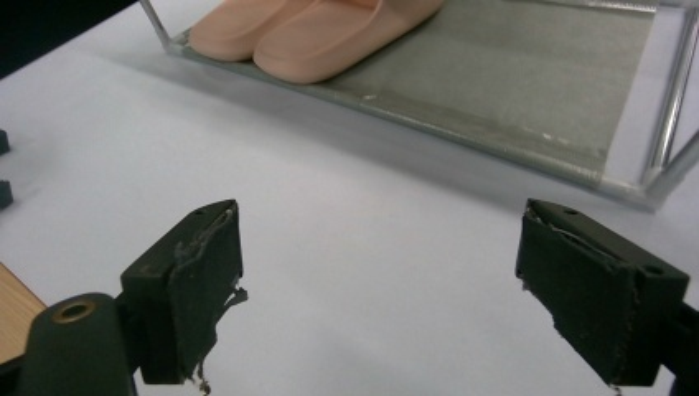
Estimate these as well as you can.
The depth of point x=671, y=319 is 64 mm.
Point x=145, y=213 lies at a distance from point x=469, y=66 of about 296 mm.
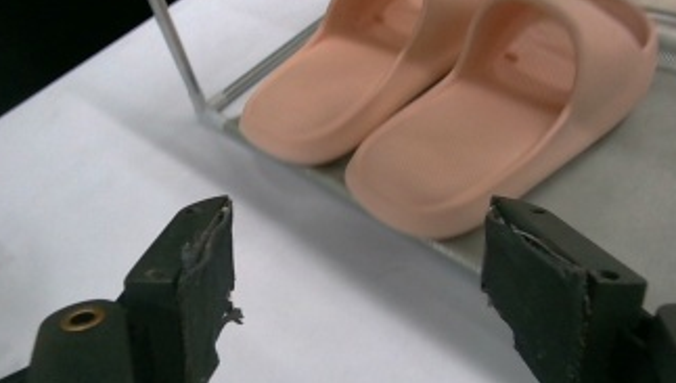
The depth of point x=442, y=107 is 293 mm.
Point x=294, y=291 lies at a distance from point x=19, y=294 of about 182 mm.
